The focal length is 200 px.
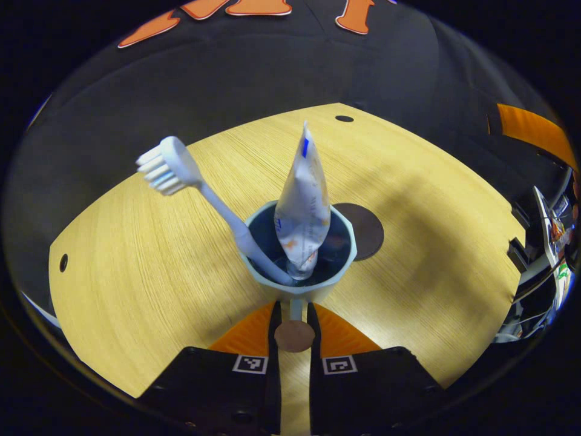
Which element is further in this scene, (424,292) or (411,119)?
(411,119)

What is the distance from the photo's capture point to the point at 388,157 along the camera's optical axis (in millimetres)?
345

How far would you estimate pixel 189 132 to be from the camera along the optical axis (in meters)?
0.358

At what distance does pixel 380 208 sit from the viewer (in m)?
0.265

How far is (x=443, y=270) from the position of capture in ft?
0.648

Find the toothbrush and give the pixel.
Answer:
[191, 181]

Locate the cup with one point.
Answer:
[303, 287]

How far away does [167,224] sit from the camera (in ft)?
0.875

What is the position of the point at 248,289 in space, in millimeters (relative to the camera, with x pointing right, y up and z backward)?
(-49, -93, -204)

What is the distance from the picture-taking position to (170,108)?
277 mm

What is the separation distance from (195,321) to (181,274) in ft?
0.240

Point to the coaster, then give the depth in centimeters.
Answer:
(364, 224), 24.3 centimeters

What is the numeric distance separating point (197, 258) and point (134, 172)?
325 mm

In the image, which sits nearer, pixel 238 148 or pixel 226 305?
pixel 226 305

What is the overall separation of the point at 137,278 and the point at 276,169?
1.021 ft

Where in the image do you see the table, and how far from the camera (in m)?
(149,284), 0.205 m

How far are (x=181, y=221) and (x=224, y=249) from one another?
0.099 metres

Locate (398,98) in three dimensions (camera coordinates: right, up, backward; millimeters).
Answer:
(505, 644, -625)

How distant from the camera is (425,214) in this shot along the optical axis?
0.258 m

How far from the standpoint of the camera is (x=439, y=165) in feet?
1.133

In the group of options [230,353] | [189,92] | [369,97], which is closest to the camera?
[230,353]
